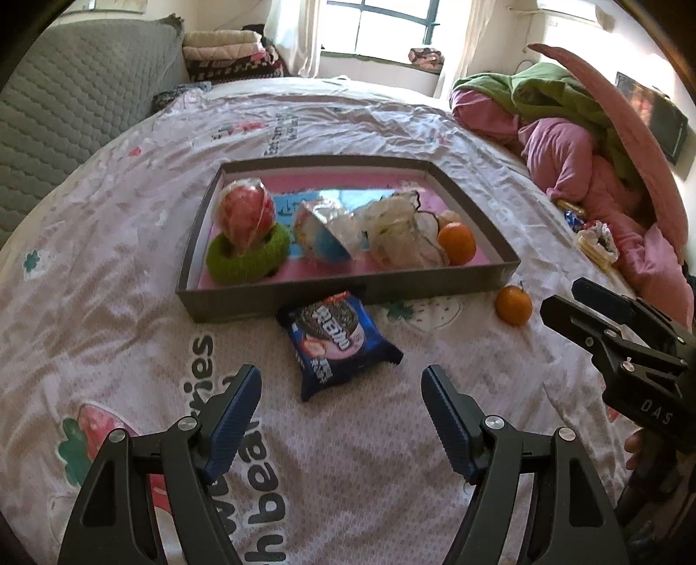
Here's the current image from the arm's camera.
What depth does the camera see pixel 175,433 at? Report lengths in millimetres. 63 mm
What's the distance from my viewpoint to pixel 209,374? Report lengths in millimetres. 163 mm
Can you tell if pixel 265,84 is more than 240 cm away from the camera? no
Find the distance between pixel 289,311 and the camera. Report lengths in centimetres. 18.5 cm
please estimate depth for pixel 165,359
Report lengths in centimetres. 16.3 cm
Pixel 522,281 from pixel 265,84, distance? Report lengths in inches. 56.6 in
